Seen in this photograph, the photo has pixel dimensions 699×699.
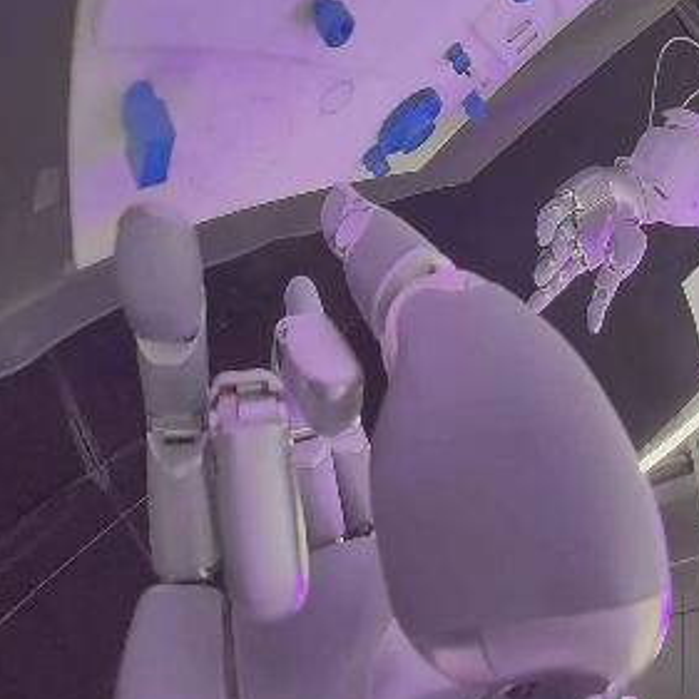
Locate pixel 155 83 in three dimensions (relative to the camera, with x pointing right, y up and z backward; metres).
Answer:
(-0.075, 0.077, -0.100)

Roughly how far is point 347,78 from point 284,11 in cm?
8.4

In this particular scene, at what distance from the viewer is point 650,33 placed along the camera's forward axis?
1.291 feet

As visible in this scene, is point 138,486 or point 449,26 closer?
point 449,26

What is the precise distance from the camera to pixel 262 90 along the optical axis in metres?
0.142

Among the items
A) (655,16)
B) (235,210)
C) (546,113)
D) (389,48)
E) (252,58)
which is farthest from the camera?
(546,113)

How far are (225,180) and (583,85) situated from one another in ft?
2.552

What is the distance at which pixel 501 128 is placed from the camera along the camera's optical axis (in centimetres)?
50.0

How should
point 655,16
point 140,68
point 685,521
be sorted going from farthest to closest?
point 685,521 > point 655,16 > point 140,68

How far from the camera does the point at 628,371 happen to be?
89.1 cm

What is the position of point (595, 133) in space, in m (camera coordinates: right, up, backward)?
(0.547, 0.400, -0.562)

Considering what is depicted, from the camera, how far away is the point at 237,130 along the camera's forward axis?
15.6 centimetres

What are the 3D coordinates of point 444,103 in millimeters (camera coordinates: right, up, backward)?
(85, 190, -279)

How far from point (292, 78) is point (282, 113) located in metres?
0.022

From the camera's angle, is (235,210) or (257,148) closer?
(257,148)

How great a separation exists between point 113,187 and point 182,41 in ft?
0.241

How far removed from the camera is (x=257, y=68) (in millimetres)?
127

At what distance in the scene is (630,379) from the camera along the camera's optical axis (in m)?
0.891

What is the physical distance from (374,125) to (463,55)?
0.268 ft

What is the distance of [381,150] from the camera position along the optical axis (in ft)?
0.892

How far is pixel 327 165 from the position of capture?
257mm

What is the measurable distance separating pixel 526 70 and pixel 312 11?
0.351 meters

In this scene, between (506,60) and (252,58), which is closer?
(252,58)
